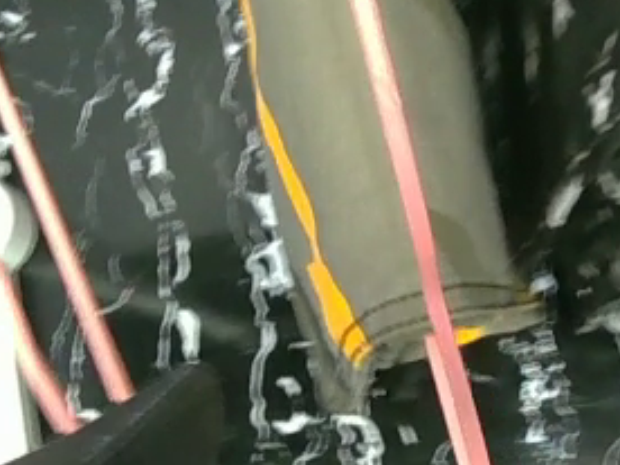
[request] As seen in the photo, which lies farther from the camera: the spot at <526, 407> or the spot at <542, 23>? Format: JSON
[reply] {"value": "spot at <526, 407>"}
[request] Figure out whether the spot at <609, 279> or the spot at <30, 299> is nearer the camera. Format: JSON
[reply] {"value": "spot at <609, 279>"}
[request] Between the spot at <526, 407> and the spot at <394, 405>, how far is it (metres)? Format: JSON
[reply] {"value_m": 0.070}
